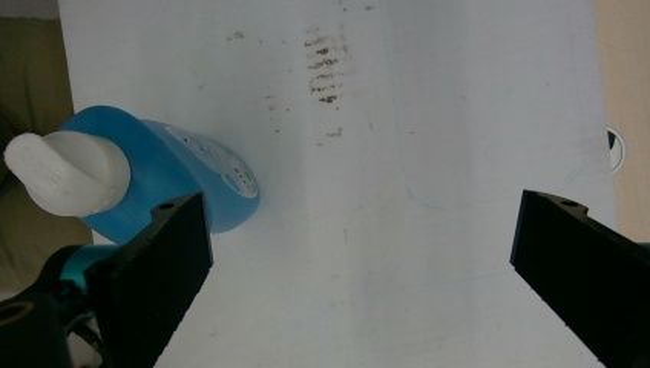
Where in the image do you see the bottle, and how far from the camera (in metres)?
(155, 172), 0.149 metres

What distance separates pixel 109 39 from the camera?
312 millimetres

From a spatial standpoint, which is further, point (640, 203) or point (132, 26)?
point (640, 203)

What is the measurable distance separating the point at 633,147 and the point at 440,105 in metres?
0.214

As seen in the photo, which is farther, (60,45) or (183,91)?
(60,45)

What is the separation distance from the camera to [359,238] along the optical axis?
319mm

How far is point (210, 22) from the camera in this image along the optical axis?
0.313 m

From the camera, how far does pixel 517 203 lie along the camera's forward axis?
321mm

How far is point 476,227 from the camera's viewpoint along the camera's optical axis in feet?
1.053

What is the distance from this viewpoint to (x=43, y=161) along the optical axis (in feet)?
0.375

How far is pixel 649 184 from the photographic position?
342 millimetres

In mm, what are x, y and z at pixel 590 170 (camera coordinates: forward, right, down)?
(322, 260, -12)

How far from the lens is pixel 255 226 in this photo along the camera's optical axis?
12.50 inches

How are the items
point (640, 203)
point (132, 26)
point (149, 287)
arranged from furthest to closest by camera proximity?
1. point (640, 203)
2. point (132, 26)
3. point (149, 287)

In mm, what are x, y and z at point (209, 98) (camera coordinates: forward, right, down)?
(314, -109, -80)

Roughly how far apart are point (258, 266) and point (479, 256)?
213 mm

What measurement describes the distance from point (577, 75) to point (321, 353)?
1.200ft

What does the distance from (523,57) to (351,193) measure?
212 millimetres
